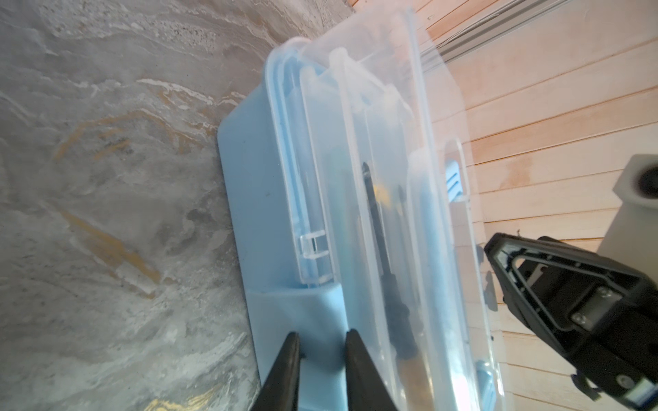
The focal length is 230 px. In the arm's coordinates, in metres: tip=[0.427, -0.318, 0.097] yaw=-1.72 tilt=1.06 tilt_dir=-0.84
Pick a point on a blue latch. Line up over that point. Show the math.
Blue latch: pixel (313, 309)
Where the gripper would land: (320, 345)
Gap right in the image: about -0.003 m
Gap up in the image: about 0.014 m
Image right, in the arm's axes = (cos(yaw), sin(yaw)) = (cos(-1.72), sin(-1.72)) = (-0.149, -0.989)
Image up, in the arm's axes = (-sin(yaw), cos(yaw)) = (0.989, -0.149)
Move = gap right * image right + gap up * image up = -0.003 * (-0.149, -0.989) + 0.014 * (0.989, -0.149) = (0.014, 0.001) m
Target = tip + move = (0.427, -0.318) + (0.014, 0.001) = (0.441, -0.317) m
Length of the move = sqrt(0.014^2 + 0.001^2) = 0.014 m
Lined up before the move (within 0.02 m)? 0.014 < 0.02, so yes
